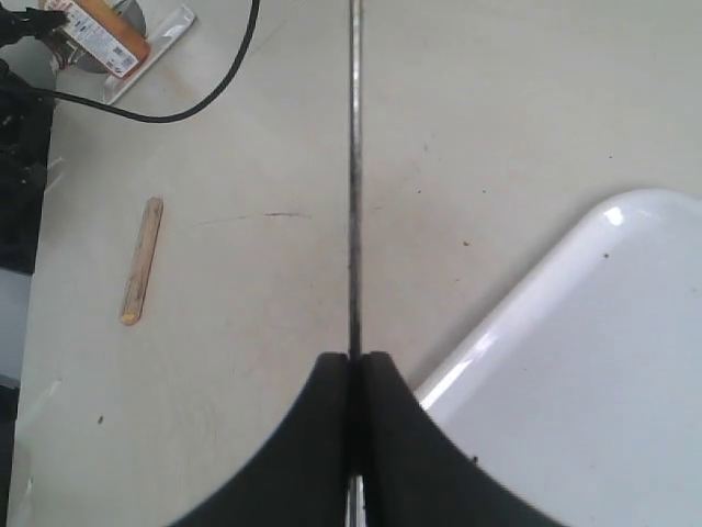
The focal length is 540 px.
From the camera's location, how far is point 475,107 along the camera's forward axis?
0.383 metres

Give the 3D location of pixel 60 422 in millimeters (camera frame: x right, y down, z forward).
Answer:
(-251, 157, 475)

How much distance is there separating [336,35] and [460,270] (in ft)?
1.204

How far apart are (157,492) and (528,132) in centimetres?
33.2

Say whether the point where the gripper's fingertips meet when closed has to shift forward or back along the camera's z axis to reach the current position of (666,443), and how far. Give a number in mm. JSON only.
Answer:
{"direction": "forward", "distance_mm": 86}

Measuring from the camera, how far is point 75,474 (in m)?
0.420

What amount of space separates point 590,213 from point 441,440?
221 millimetres

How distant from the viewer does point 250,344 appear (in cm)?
38.3

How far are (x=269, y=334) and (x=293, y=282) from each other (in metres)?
0.041

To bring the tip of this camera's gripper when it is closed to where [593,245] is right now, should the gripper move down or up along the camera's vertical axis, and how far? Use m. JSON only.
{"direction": "up", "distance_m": 0.032}

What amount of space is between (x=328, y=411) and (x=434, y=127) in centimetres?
33.2

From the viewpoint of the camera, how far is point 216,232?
19.62 inches

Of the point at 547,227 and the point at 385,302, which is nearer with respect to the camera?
the point at 547,227

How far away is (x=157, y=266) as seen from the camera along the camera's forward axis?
53.0 centimetres

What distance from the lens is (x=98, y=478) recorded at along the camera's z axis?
401mm

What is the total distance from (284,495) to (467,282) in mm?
247

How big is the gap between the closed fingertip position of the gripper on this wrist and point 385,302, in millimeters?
211

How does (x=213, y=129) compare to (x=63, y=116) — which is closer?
(x=213, y=129)

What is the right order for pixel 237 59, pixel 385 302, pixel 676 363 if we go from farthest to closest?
pixel 237 59 > pixel 385 302 > pixel 676 363

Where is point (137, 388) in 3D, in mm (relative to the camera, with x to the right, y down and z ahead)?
(-170, 117, 436)

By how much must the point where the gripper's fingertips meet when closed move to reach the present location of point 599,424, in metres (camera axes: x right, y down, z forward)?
(0.100, 0.041, 0.103)

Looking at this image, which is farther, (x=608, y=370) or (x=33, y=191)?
(x=33, y=191)

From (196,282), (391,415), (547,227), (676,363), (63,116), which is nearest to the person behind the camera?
(391,415)

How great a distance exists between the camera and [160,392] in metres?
0.413

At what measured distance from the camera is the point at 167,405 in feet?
1.310

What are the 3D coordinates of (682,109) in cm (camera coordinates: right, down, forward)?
(17.4, -6.9, 28.5)

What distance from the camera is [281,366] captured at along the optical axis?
0.352 metres
